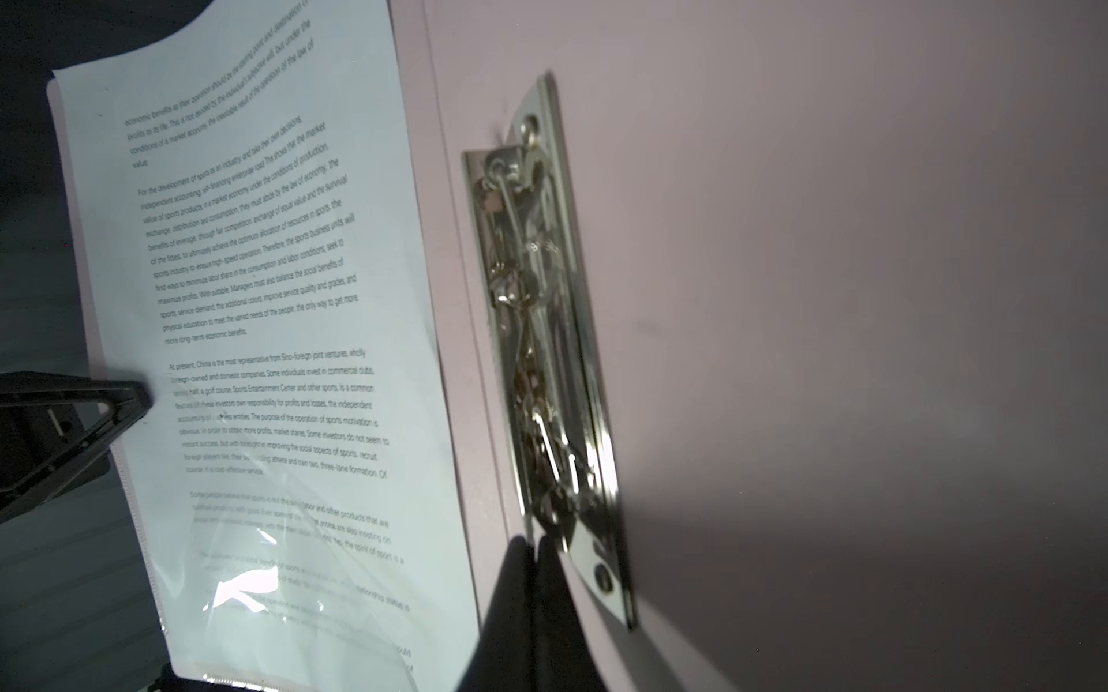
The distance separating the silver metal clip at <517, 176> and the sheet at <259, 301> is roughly 0.14 m.
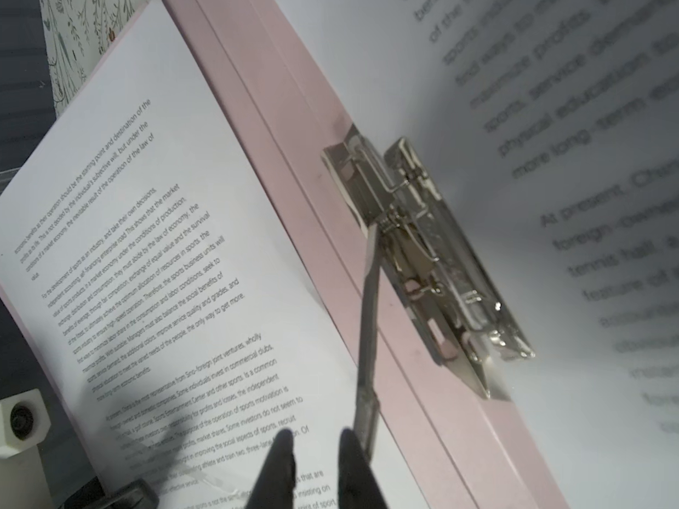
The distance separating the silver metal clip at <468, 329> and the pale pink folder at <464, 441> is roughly 0.05 m.
